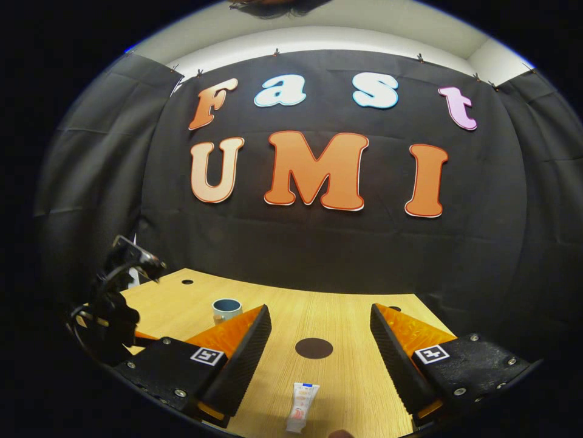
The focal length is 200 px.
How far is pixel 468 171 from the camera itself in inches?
18.36

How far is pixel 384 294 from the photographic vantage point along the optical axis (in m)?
0.641

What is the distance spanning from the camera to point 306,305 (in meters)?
0.573

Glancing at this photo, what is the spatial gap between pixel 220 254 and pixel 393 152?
0.823 meters

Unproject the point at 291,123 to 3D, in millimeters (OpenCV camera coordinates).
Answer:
(-12, -402, 642)

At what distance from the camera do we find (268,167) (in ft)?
2.239

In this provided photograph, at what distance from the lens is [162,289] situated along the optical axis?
1.808ft

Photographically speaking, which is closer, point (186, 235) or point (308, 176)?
point (308, 176)

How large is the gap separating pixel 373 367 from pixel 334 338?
0.465ft

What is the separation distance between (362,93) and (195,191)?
0.834 meters

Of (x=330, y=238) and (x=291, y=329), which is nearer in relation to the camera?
(x=291, y=329)

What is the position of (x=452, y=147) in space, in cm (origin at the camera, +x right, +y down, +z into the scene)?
(56.6, -30.8, 47.8)

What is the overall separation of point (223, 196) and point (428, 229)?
2.597 feet

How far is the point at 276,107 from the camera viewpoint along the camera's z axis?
653 mm

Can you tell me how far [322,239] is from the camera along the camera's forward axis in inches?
26.48

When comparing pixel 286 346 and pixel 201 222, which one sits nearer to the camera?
pixel 286 346

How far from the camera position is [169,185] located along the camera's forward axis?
2.580ft

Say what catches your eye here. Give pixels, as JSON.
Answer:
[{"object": "toothpaste tube", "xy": [302, 406]}]
